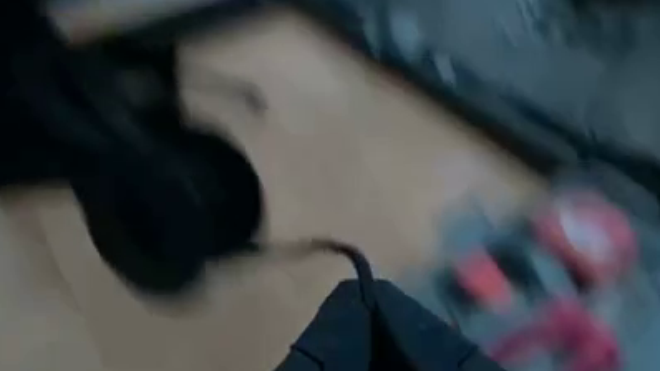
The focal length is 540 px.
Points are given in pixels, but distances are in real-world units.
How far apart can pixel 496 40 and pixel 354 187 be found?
1888 millimetres

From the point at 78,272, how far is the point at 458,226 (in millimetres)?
273

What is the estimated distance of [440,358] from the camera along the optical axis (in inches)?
2.77

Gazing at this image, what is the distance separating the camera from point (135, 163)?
0.206 meters

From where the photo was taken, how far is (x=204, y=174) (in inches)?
7.89

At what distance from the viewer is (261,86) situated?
54.2 cm

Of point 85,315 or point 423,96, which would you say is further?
point 423,96

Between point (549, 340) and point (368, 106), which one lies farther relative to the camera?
point (368, 106)

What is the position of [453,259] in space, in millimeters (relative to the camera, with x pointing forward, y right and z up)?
(351, 80, -48)

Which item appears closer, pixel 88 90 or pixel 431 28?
pixel 88 90

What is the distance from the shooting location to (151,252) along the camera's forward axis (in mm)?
198

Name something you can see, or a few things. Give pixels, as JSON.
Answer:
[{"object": "strand", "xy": [354, 262]}]

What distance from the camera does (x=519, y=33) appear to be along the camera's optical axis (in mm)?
2144

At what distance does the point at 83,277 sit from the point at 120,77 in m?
0.172

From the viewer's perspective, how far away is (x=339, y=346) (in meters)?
0.074

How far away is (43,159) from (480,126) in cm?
35.1

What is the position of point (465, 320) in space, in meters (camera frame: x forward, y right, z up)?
(0.325, 0.082, -0.082)

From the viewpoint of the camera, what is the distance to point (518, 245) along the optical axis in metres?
0.366
